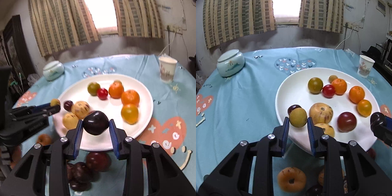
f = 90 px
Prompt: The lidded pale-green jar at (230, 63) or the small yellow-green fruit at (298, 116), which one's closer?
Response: the small yellow-green fruit

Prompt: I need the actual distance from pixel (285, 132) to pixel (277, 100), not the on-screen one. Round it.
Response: 10cm

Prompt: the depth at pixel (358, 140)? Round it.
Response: 14cm

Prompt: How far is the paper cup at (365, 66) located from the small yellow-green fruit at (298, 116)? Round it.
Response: 35cm

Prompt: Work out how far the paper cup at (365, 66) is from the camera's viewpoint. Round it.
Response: 27cm

